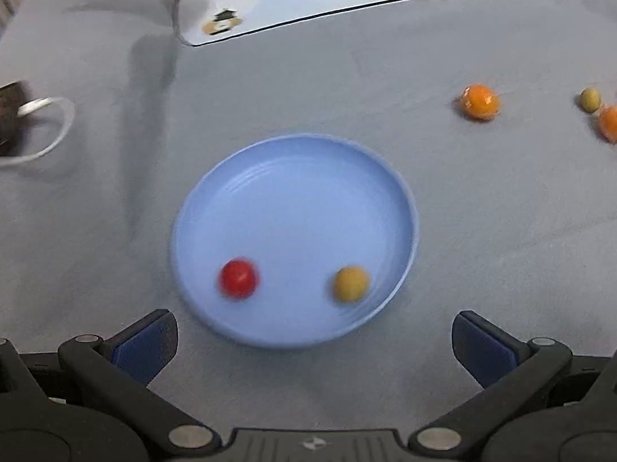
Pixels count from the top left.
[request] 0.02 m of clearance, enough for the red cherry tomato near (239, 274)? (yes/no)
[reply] No
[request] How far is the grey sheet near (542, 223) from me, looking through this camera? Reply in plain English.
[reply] The distance between the lens and the grey sheet near (542, 223) is 34.4 cm.
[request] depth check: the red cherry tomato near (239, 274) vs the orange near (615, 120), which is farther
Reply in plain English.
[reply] Depth comparison of the red cherry tomato near (239, 274) and the orange near (615, 120): the farther is the orange.
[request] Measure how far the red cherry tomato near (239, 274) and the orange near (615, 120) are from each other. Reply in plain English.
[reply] A string stretched from the red cherry tomato near (239, 274) to the orange near (615, 120) would measure 41.3 cm.
